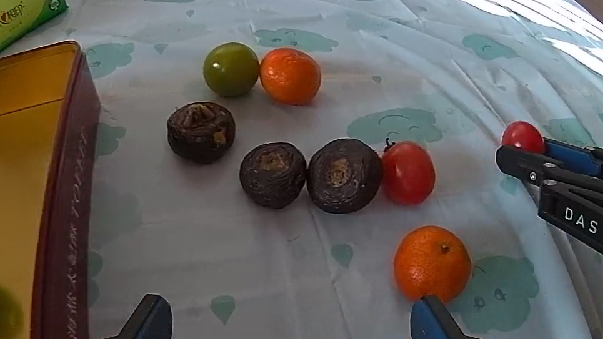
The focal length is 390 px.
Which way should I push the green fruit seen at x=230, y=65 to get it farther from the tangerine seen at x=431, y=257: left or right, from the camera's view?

left

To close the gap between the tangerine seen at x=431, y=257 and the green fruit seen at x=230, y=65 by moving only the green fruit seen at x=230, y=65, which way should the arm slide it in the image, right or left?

right

